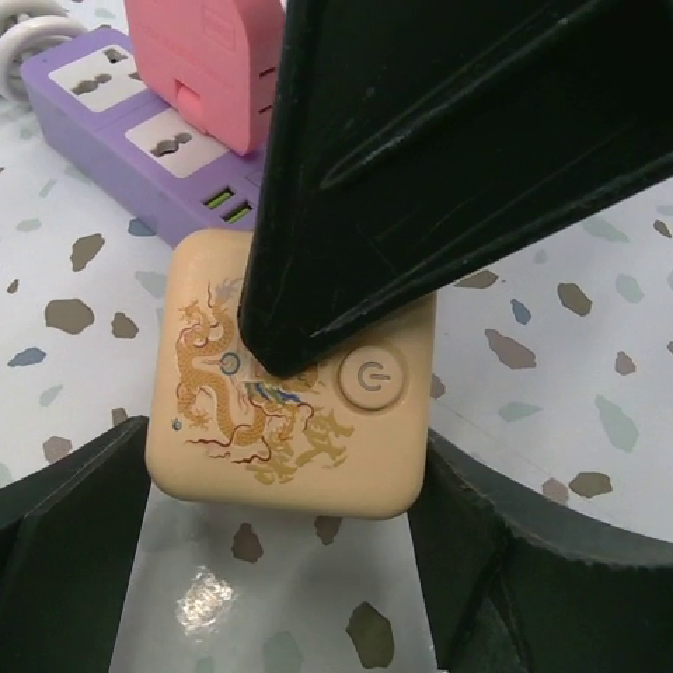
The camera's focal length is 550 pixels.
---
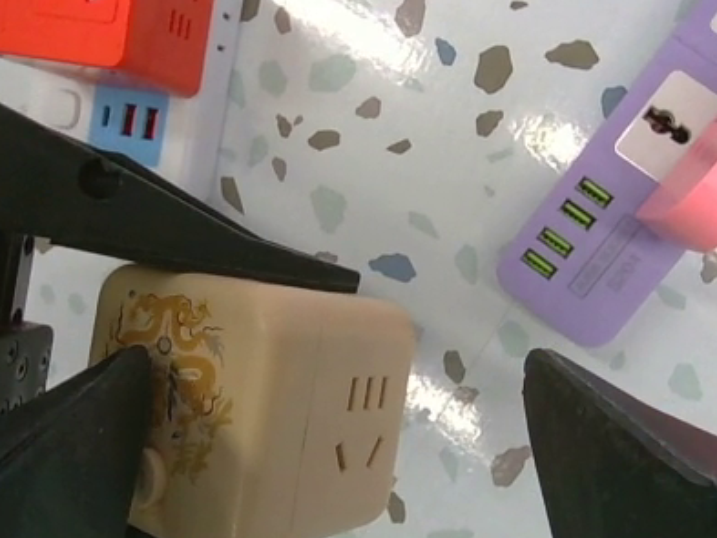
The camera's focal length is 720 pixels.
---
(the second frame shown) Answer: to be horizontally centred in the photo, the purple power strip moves left.
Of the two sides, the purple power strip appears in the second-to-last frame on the left.
